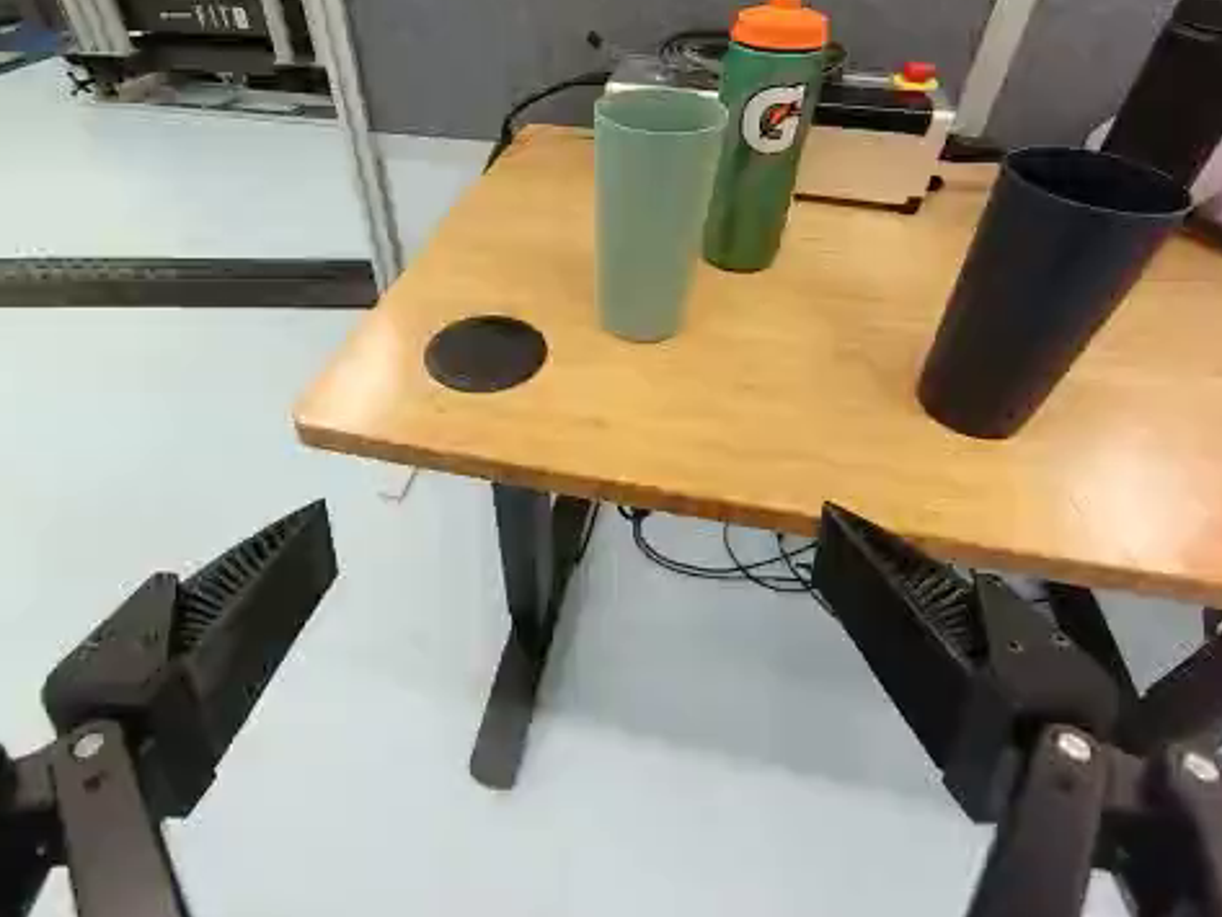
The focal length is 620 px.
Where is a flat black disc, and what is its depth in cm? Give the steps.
Position in the image: (489, 355)
Edge pixels: (424, 355), (546, 355)
Size in pixels = 546 - 424 = 122 px
True size ~ 9.3 cm
Distance = focal length * true size / size in pixels = 620 * 9.3 / 122 = 47.3 cm
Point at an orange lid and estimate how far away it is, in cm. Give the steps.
Position in the image: (781, 27)
Edge pixels: (737, 18), (825, 18)
Size in pixels = 825 - 737 = 88 px
True size ~ 6.2 cm
Distance = focal length * true size / size in pixels = 620 * 6.2 / 88 = 43.7 cm
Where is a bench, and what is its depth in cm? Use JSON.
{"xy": [760, 414], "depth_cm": 42.2}
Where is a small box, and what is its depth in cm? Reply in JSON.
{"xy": [864, 158], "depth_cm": 63.1}
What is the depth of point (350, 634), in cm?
101.5
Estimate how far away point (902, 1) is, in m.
0.713
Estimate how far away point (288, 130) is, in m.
2.739
